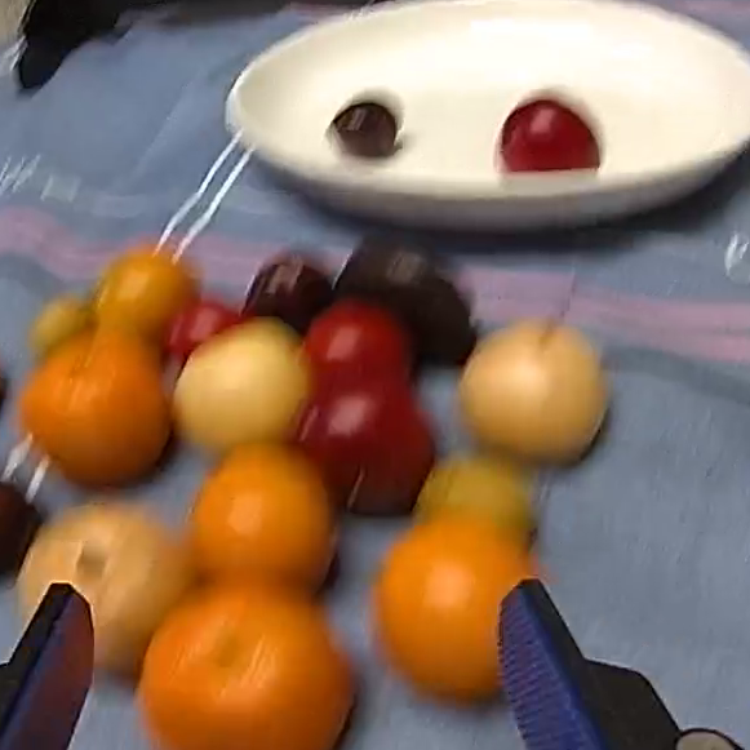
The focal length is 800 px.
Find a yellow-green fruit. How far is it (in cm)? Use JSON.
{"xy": [479, 487], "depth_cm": 18.5}
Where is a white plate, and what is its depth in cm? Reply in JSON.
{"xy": [673, 102], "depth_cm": 33.9}
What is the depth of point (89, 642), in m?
0.11
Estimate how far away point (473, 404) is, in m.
0.21
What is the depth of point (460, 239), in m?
0.29
